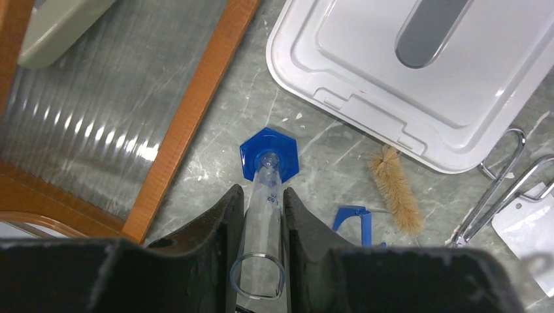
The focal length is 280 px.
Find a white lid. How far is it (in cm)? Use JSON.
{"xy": [437, 104], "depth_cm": 23.5}
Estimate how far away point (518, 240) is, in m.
0.272
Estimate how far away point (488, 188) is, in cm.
26.5
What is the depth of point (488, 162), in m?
0.261
